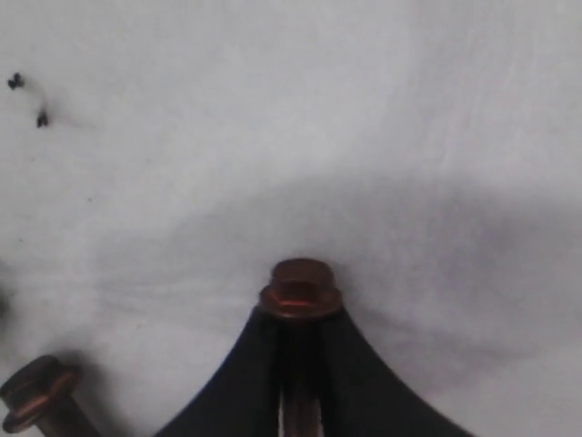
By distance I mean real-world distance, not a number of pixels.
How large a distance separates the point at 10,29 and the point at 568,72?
0.139 m

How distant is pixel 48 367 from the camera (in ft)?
0.381

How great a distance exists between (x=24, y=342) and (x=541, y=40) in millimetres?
157

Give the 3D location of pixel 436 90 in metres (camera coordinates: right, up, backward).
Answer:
(0.036, 0.028, -0.114)

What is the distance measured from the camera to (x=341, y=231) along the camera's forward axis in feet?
0.392

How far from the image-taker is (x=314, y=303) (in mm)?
102

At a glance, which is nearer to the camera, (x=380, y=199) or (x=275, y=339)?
(x=275, y=339)

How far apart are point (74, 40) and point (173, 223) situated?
0.050 metres

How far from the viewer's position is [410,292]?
12.4cm

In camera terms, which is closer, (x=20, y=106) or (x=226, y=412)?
(x=226, y=412)

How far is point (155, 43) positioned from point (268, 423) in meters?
0.088

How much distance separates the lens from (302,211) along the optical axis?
0.118 m

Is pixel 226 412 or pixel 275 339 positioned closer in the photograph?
pixel 226 412

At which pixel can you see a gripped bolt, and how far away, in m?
(300, 287), 0.105 m

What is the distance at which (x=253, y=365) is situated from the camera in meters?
0.085

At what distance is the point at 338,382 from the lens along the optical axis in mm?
79

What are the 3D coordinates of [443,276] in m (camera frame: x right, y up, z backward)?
(0.041, -0.021, -0.123)

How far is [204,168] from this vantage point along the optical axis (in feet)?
0.376
